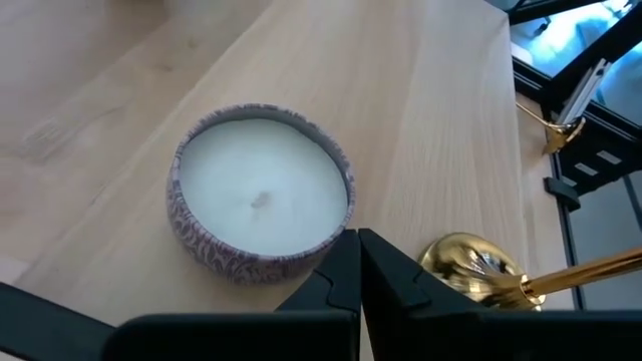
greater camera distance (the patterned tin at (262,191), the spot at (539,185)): spot at (539,185)
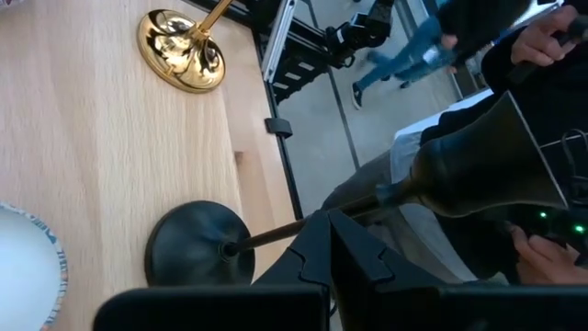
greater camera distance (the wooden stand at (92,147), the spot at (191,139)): spot at (191,139)
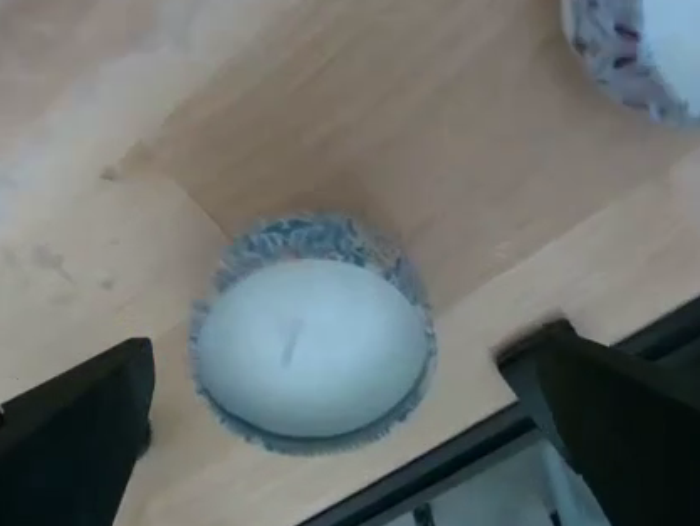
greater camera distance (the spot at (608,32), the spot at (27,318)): spot at (27,318)
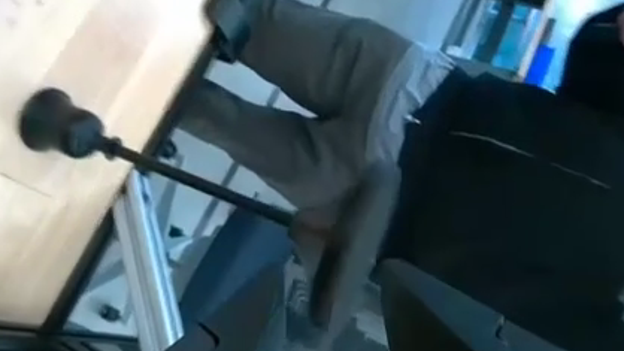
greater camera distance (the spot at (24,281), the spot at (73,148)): spot at (24,281)
